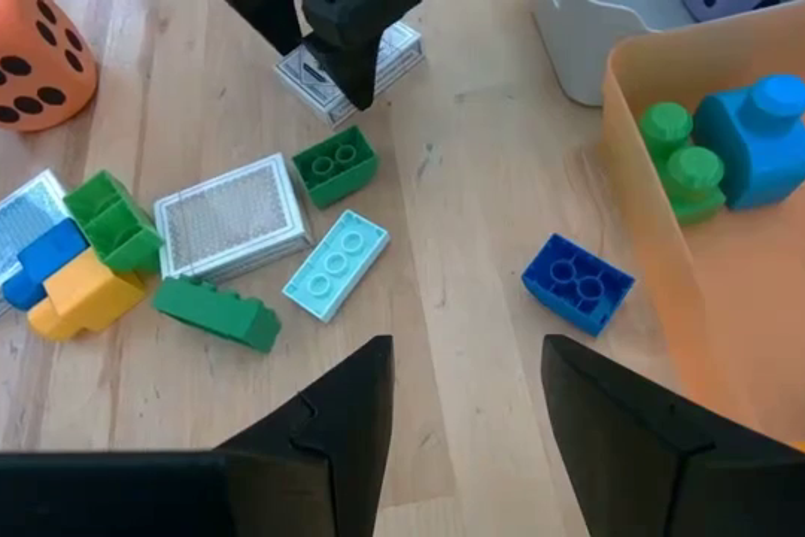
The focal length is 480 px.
Whether the orange bin @ <774, 305> is to the gripper's right.
A) No B) Yes
B
Looking down the gripper's axis, how far ahead of the tips is the orange bin @ <774, 305>?
A) 4.2 centimeters B) 7.4 centimeters C) 22.4 centimeters D) 12.9 centimeters
D
